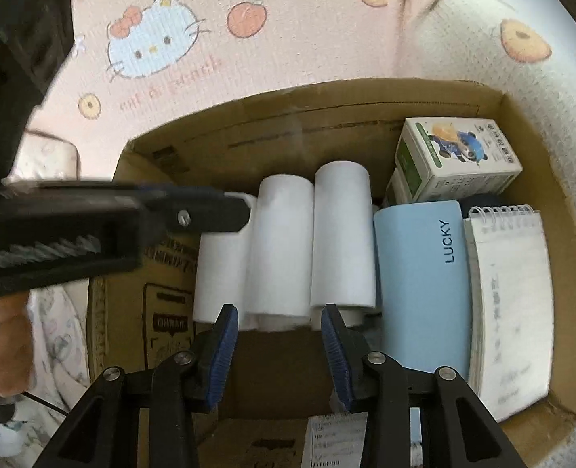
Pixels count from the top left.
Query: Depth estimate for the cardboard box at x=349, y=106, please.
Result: 15.7 centimetres
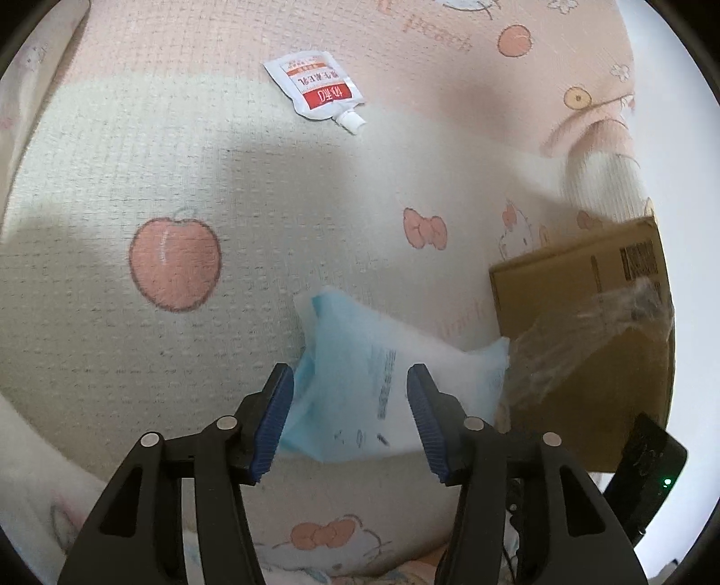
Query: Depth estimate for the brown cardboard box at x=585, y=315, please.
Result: 18.4 centimetres
